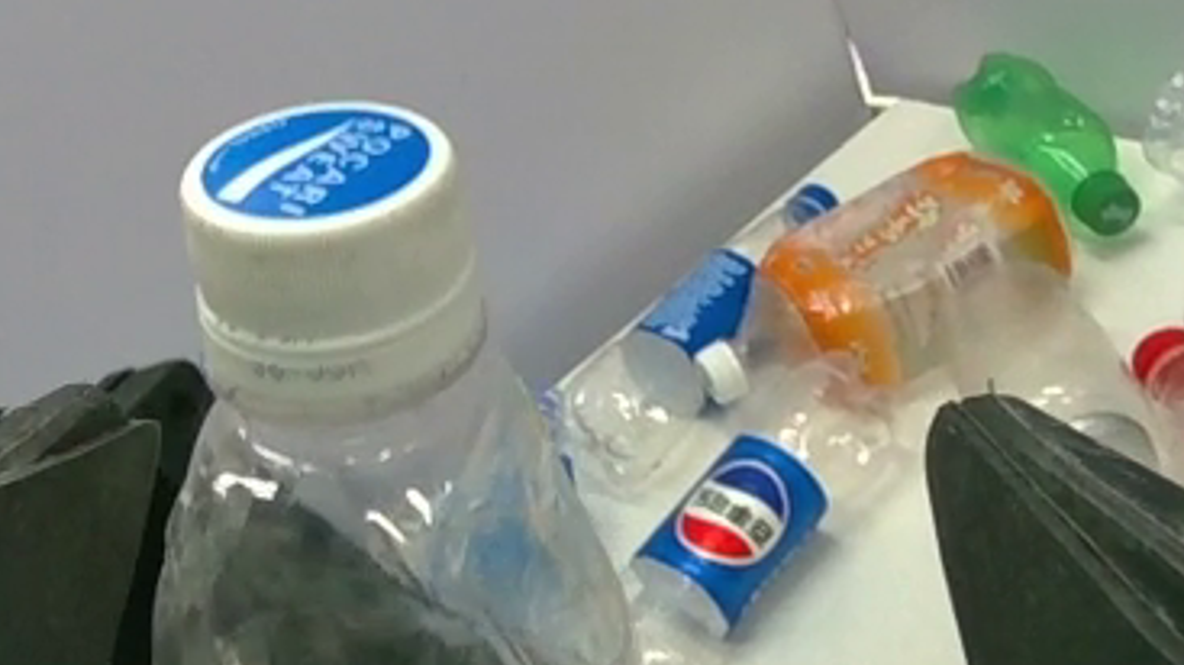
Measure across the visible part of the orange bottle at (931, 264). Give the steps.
Physical size ≈ 13.9 cm
Opposite edges: (809, 331), (1050, 200)
Size in pixels = √((1050 - 809)² + (331 - 200)²) = 274 px
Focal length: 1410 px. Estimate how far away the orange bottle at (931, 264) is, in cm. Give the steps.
Distance = focal length · physical size / size in pixels = 1410 · 13.9 / 274 = 71.5 cm
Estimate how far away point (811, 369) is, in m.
0.708
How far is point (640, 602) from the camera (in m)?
0.663
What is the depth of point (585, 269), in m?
0.902
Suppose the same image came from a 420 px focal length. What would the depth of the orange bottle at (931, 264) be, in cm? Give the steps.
Distance = focal length · physical size / size in pixels = 420 · 13.9 / 274 = 21.3 cm
